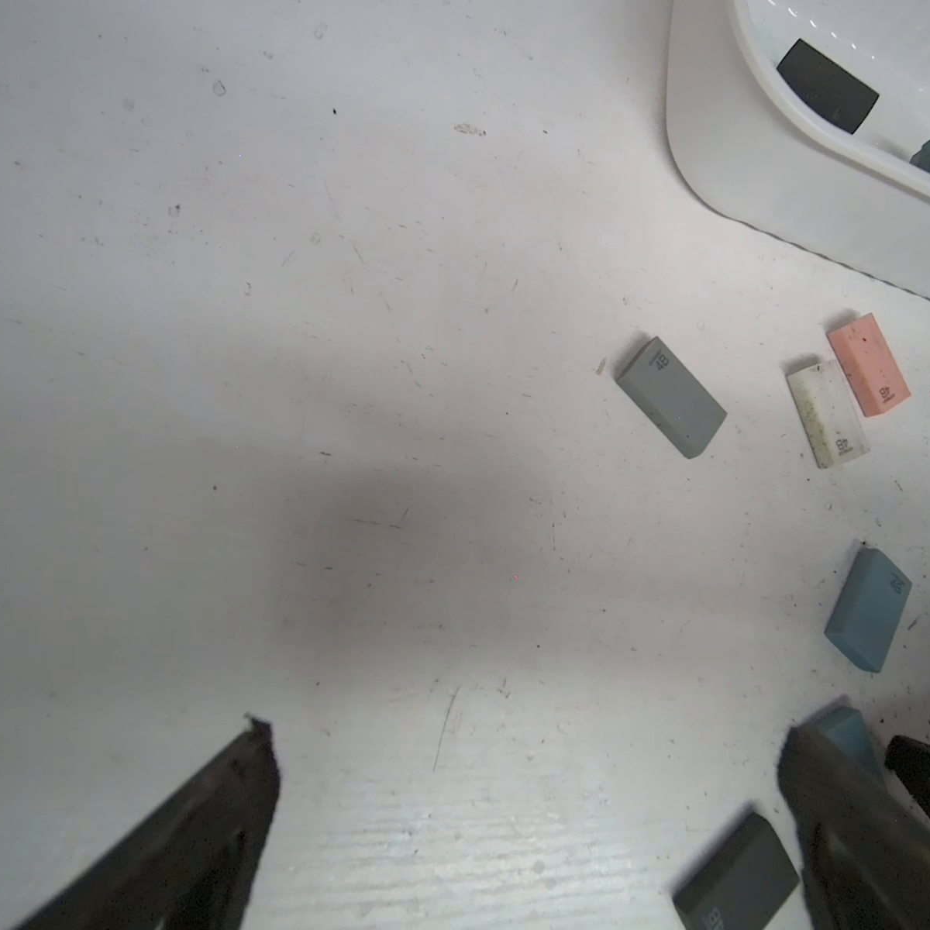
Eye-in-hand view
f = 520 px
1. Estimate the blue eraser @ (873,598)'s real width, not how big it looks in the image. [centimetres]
2.9 cm.
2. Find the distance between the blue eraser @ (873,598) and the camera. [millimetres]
228 mm.
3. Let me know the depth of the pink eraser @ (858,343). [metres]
0.255 m.
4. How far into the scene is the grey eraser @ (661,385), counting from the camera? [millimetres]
213 mm.
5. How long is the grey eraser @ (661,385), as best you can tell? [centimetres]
4.5 cm.
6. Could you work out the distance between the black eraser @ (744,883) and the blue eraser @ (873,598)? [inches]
4.7 in.
